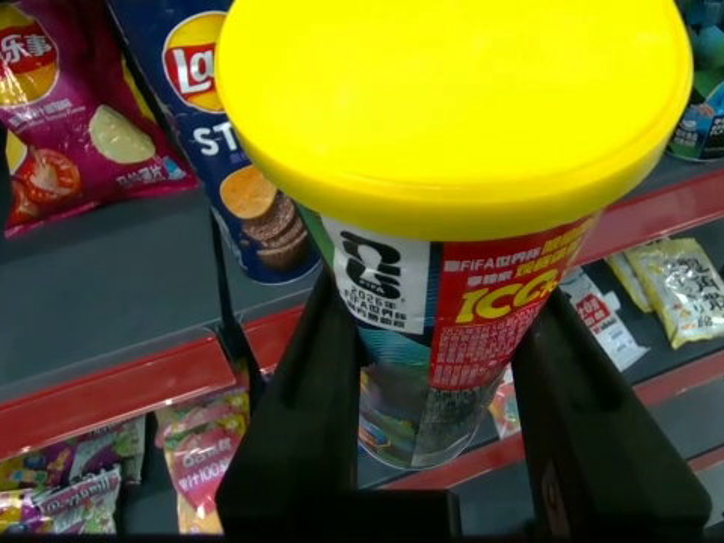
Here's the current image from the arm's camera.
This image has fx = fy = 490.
(1) Are the camera and the spot at <27, 64> separated by more than 30 cm?
Solution: Yes.
(2) How far does the spot at <641, 337> lie from the point of view of this shot in cm?
Solution: 71.7 cm.
(3) Estimate depth: the spot at <723, 409>. (Unit: cm)
Solution: 88.9 cm.
